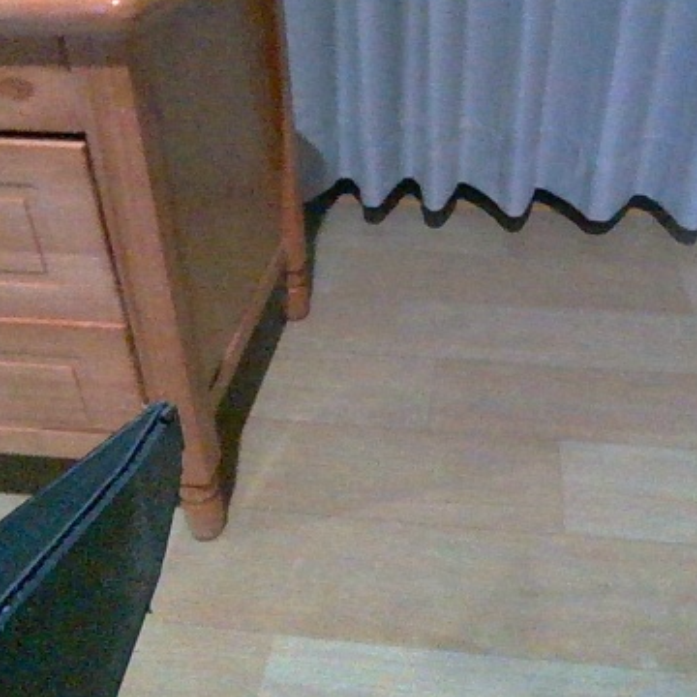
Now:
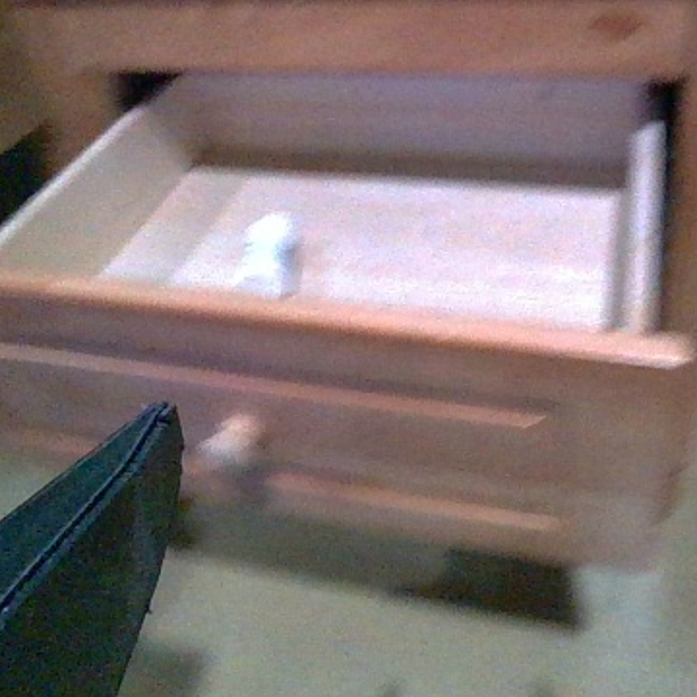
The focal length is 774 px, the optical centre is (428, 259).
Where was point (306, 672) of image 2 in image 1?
out of view
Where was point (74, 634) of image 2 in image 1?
on the gripper
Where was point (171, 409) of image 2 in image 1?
on the gripper
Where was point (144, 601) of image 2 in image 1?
on the gripper
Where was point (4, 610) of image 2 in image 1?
on the gripper
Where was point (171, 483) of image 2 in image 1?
on the gripper
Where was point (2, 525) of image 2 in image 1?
on the gripper
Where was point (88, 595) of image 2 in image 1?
on the gripper
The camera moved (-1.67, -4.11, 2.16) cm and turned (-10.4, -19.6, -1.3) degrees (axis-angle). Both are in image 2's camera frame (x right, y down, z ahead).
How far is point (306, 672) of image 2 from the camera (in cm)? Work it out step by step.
In image 1: out of view, so can't triangulate
Estimated depth ≈ 59.3 cm
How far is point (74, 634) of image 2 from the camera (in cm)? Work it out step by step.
In image 1: it moves with the camera, so can't triangulate
Estimated depth ≈ 7.7 cm
